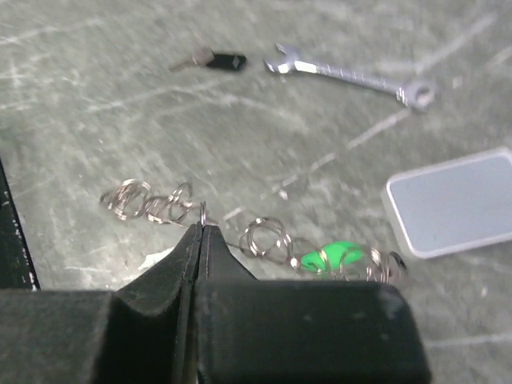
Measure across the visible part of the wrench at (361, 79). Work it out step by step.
Physical size ≈ 15.6 cm
Endpoints: (281, 59), (435, 99)
Apparent size = √((435 − 281)² + (99 − 59)²) = 159 px
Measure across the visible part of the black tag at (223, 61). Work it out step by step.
Physical size ≈ 4.0 cm
Endpoints: (210, 61), (246, 62)
Apparent size = √((246 − 210)² + (62 − 61)²) = 36 px
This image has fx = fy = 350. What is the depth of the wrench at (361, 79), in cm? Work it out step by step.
Depth = focal length × physical size ÷ apparent size = 350 × 15.6 ÷ 159 = 34.3 cm
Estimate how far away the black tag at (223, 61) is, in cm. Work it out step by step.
Depth = focal length × physical size ÷ apparent size = 350 × 4.0 ÷ 36 = 38.9 cm
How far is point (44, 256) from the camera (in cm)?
35.5
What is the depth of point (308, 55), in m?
0.371
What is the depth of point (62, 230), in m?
0.361
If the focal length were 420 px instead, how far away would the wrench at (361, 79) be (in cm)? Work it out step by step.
Depth = focal length × physical size ÷ apparent size = 420 × 15.6 ÷ 159 = 41.2 cm
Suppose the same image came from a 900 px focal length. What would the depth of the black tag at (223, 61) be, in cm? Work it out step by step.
Depth = focal length × physical size ÷ apparent size = 900 × 4.0 ÷ 36 = 100.0 cm
